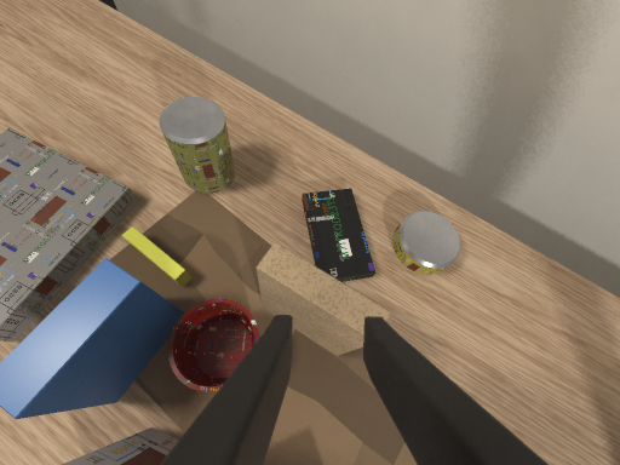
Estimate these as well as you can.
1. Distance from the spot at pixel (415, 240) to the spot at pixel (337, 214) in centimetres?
11 centimetres
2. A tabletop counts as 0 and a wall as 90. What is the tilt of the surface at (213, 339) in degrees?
0 degrees
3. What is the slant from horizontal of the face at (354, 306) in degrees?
0 degrees
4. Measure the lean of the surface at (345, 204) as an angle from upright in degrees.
90 degrees
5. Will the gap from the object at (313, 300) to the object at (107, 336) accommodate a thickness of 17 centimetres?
no
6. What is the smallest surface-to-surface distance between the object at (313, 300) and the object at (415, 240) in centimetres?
13 centimetres
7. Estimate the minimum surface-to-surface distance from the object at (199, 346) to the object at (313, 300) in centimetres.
2 centimetres
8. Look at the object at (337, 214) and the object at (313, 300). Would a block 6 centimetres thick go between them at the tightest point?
no
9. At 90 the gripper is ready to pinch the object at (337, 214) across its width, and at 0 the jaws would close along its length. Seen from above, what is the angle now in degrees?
79 degrees
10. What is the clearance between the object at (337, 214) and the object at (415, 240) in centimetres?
4 centimetres
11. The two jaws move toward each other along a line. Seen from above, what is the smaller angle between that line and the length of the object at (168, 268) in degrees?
36 degrees
